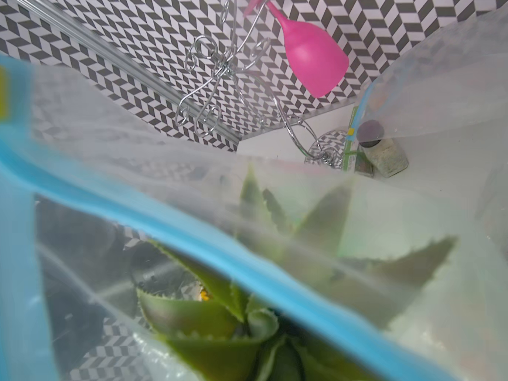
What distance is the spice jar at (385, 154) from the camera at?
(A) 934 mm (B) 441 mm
(B)
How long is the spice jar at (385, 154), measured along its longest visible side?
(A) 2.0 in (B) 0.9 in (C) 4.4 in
(C)
